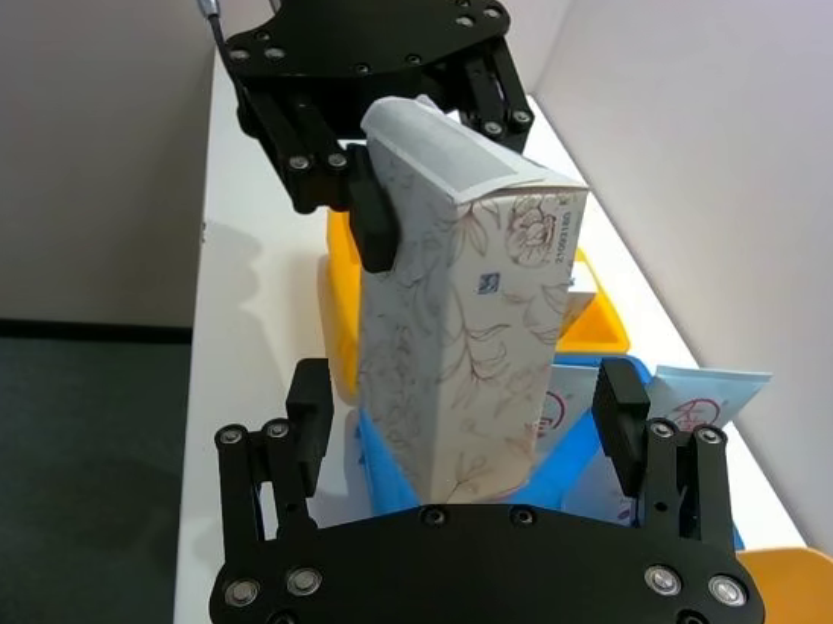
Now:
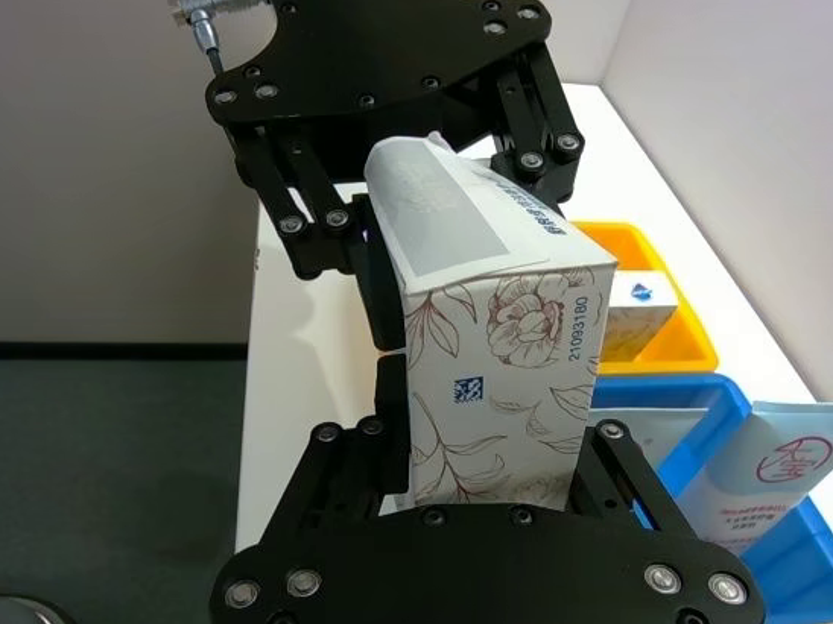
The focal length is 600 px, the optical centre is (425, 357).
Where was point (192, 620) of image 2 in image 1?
[111, 604]
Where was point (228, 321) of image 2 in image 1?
[166, 303]
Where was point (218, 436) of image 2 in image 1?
[145, 420]
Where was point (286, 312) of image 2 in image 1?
[232, 284]
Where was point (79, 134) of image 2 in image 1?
[12, 98]
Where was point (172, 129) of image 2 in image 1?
[114, 103]
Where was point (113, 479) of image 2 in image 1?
[30, 460]
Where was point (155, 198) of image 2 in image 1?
[92, 172]
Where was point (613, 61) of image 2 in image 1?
[546, 75]
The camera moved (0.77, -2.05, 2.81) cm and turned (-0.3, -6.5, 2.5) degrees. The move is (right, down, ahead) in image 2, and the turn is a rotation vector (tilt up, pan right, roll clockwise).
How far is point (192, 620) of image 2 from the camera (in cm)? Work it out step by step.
In image 1: (111, 604)
Lens distortion: small
Without the rotation = (111, 604) rotated by (0.3, 6.5, -2.5) degrees = (204, 600)
Parallax in y = 600 - 620 = -20 px
Pixels from centre = 600 - 357 = 243 px
Depth = (focal length * move down - pixels from centre * move ahead) / parallax = (600 * (-2.05) - 243 * 2.81) / (-20) = (-1230 - 682.83) / (-20) = -1912.83 / (-20) = 95.6 cm
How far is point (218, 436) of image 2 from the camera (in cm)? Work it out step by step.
In image 1: (145, 420)
Lens distortion: small
Without the rotation = (145, 420) rotated by (0.3, 6.5, -2.5) degrees = (227, 424)
Parallax in y = 424 - 436 = -12 px
Pixels from centre = 424 - 357 = 67 px
Depth = (focal length * move down - pixels from centre * move ahead) / parallax = (600 * (-2.05) - 67 * 2.81) / (-12) = (-1230 - 188.27) / (-12) = -1418.27 / (-12) = 118.2 cm
